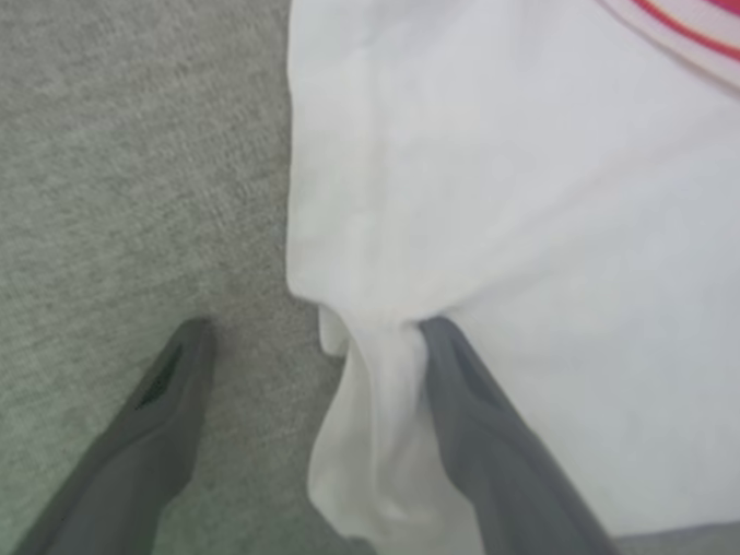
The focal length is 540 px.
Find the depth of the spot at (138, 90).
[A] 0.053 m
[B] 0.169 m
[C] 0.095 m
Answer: C
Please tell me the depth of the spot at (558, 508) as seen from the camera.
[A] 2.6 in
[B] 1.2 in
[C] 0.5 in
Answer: A
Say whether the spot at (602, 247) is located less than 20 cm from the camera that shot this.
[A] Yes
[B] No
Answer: A
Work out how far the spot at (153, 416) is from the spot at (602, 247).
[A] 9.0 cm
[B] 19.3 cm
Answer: A
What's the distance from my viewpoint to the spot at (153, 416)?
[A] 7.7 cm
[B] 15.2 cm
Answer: A
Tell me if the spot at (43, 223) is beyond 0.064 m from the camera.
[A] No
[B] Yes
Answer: B
